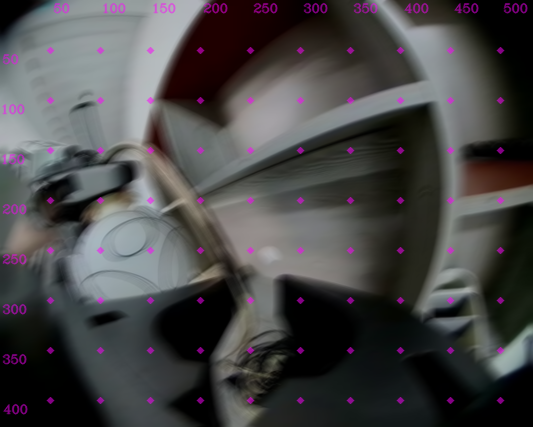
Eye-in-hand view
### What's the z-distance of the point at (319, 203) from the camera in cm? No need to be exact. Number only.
22

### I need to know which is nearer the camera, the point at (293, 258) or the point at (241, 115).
point at (241, 115)

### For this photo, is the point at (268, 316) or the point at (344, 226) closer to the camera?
point at (344, 226)

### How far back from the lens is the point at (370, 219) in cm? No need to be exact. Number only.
18

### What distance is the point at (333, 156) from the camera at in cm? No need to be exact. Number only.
17

